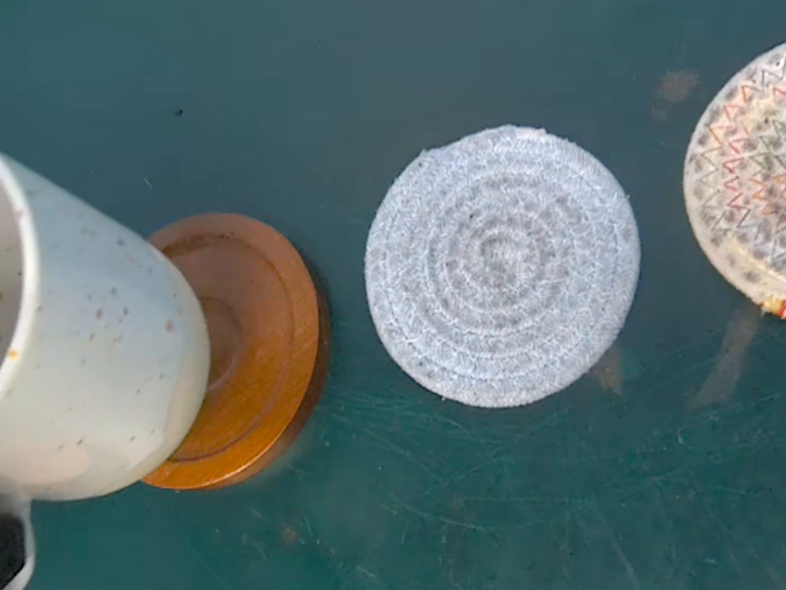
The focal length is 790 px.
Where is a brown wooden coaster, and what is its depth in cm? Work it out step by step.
Pixel: (264, 348)
Opposite edges: (236, 483), (242, 215)
Size in pixels = √((242 - 236)² + (483 - 215)²) = 268 px
Real size ≈ 10.5 cm
Distance = focal length · real size / size in pixels = 790 · 10.5 / 268 = 31.0 cm
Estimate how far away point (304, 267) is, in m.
0.33
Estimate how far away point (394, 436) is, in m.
0.30
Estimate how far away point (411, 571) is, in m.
0.29
